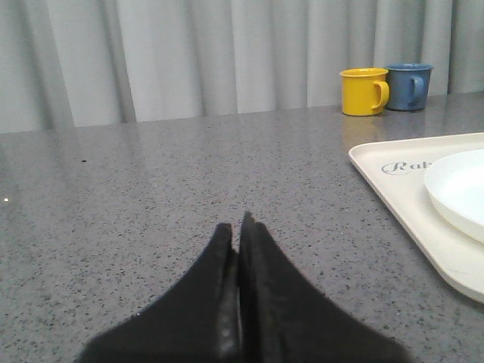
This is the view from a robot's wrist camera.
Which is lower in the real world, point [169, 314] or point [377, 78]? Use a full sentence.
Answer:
Of point [169, 314] and point [377, 78], point [377, 78] is lower.
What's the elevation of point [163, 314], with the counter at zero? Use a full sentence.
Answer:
Measured up from the counter, point [163, 314] is at 115 mm.
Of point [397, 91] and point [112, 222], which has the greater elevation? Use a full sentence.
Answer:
Of point [397, 91] and point [112, 222], point [397, 91] is higher.
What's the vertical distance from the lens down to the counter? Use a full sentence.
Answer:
The camera is 162 mm above the counter.
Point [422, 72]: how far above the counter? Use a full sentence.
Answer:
Measured up from the counter, point [422, 72] is at 62 mm.
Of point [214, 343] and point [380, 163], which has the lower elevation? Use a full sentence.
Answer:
Of point [214, 343] and point [380, 163], point [380, 163] is lower.
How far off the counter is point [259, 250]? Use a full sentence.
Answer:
Measured up from the counter, point [259, 250] is at 106 mm.
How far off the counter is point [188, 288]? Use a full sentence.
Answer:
Measured up from the counter, point [188, 288] is at 111 mm.
